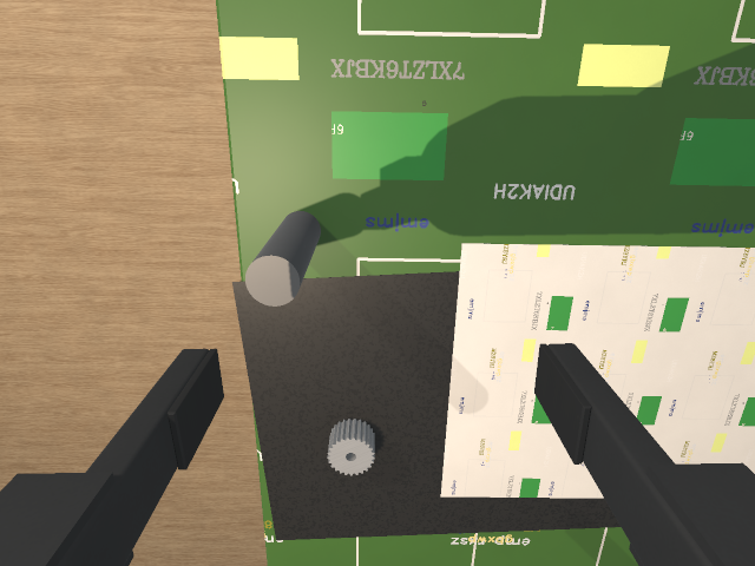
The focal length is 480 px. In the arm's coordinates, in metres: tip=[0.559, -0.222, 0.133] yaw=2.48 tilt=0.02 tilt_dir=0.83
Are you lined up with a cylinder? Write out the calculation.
Cylinder: at (283, 260)
Where the gripper would land: (377, 237)
Error right in the picture ≈ -0.041 m
Error up in the picture ≈ 0.016 m, after correcting for the viewing angle (in raw pixels, the point is below the landing spot)
Picture right, in the arm's axes = (cos(yaw), sin(yaw)) = (cos(2.48), sin(2.48)) = (-0.789, 0.614)
Picture up, in the arm's axes = (-sin(yaw), cos(yaw)) = (-0.614, -0.789)
Move = error right · picture right + error up · picture up = -0.041 · (-0.789, 0.614) + 0.016 · (-0.614, -0.789) = (0.023, -0.038) m
Target = tip + move = (0.559, -0.222) + (0.023, -0.038) = (0.582, -0.260) m
Length of the move = √(0.023² + (-0.038)²) = 0.044 m
Lined up (within 0.02 m)? 0.044 ≥ 0.02, so no
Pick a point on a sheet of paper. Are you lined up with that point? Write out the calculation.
Sheet of paper: at (632, 334)
Where the gripper would land: (377, 237)
Error right in the picture ≈ 0.176 m
Error up in the picture ≈ -0.071 m
Picture right, in the arm's axes = (cos(yaw), sin(yaw)) = (cos(2.48), sin(2.48)) = (-0.789, 0.614)
Picture up, in the arm's axes = (-sin(yaw), cos(yaw)) = (-0.614, -0.789)
Move = error right · picture right + error up · picture up = 0.176 · (-0.789, 0.614) + (-0.071) · (-0.614, -0.789) = (-0.095, 0.164) m
Target = tip + move = (0.559, -0.222) + (-0.095, 0.164) = (0.464, -0.058) m
Length of the move = √((-0.095)² + 0.164²) = 0.190 m
Lined up (within 0.02 m)? 0.190 ≥ 0.02, so no
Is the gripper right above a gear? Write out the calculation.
Gear: at (352, 447)
Where the gripper would land: (377, 237)
Error right in the picture ≈ -0.019 m
Error up in the picture ≈ -0.147 m
Picture right, in the arm's axes = (cos(yaw), sin(yaw)) = (cos(2.48), sin(2.48)) = (-0.789, 0.614)
Picture up, in the arm's axes = (-sin(yaw), cos(yaw)) = (-0.614, -0.789)
Move = error right · picture right + error up · picture up = -0.019 · (-0.789, 0.614) + (-0.147) · (-0.614, -0.789) = (0.105, 0.104) m
Target = tip + move = (0.559, -0.222) + (0.105, 0.104) = (0.664, -0.118) m
Length of the move = √(0.105² + 0.104²) = 0.148 m
Lined up (within 0.02 m)? 0.148 ≥ 0.02, so no
